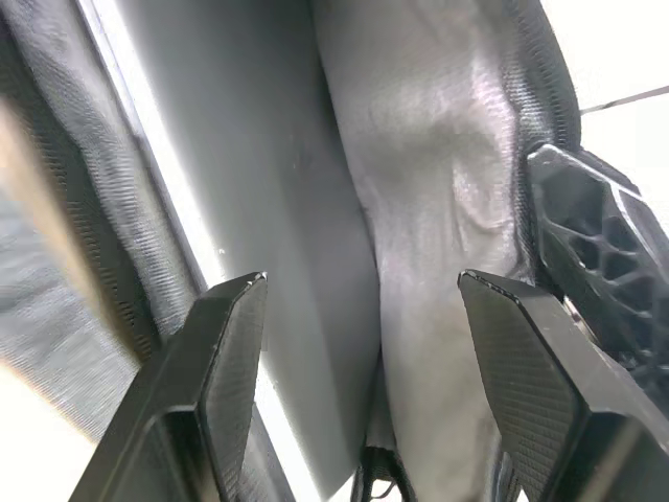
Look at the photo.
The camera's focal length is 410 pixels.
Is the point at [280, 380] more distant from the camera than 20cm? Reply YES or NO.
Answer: NO.
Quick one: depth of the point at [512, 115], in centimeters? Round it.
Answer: 11cm.
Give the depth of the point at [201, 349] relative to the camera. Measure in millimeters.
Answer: 64mm.
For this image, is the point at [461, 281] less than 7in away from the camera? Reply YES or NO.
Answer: YES.
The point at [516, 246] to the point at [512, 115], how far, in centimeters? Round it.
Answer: 4cm.
